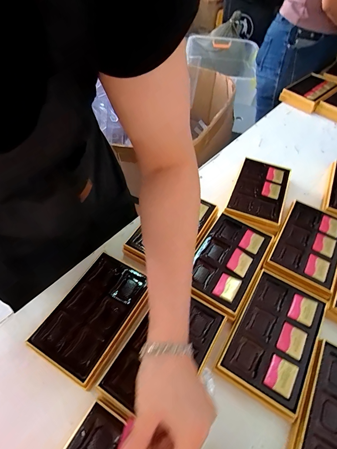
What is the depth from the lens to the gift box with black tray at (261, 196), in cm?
53.9
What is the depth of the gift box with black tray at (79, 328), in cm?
38.7
